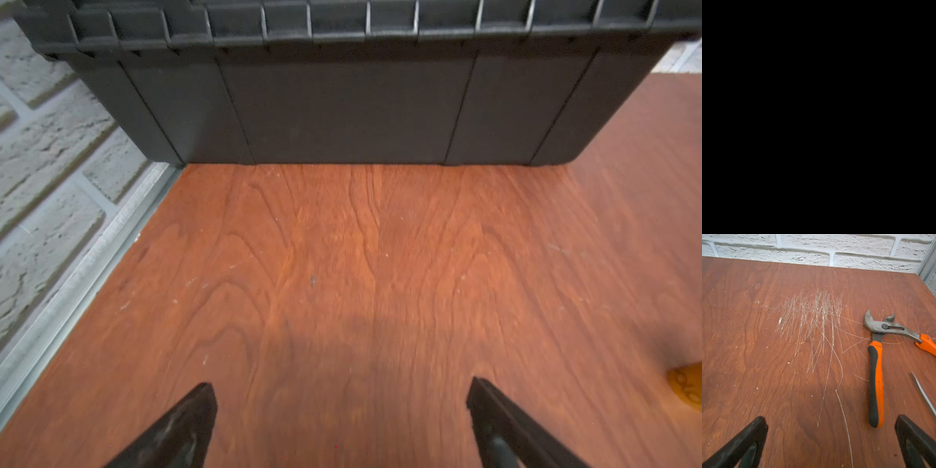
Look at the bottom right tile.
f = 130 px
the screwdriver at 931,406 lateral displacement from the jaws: 0.118 metres to the right
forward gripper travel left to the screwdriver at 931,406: 0.051 metres
